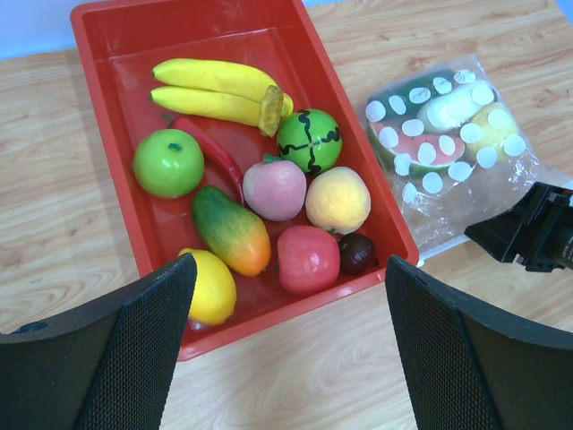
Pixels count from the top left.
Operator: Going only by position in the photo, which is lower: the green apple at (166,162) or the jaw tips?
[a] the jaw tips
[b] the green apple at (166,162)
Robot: [a] the jaw tips
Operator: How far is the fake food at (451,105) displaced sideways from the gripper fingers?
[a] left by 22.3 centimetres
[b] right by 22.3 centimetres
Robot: [b] right by 22.3 centimetres
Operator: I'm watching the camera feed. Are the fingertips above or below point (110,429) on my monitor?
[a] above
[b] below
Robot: [a] above
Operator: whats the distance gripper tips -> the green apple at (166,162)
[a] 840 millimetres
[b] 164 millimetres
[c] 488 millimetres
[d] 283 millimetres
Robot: [d] 283 millimetres
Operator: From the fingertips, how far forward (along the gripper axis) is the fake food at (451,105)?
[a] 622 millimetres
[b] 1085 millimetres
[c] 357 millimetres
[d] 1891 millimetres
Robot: [c] 357 millimetres
